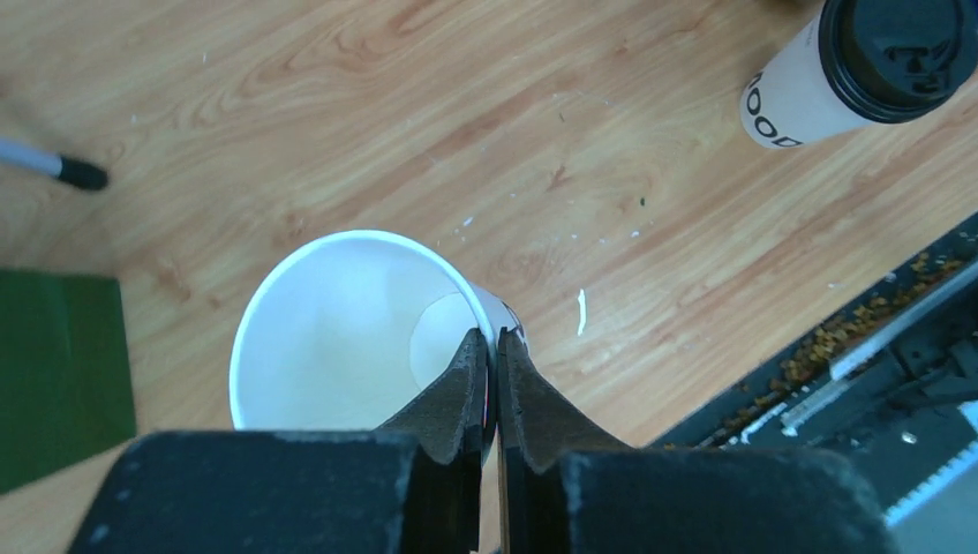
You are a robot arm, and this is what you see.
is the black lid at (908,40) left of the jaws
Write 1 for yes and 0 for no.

0

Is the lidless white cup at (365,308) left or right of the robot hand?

Left.

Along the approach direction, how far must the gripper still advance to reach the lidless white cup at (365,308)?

Around 24 millimeters.

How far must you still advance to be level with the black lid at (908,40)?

Around 196 millimeters.

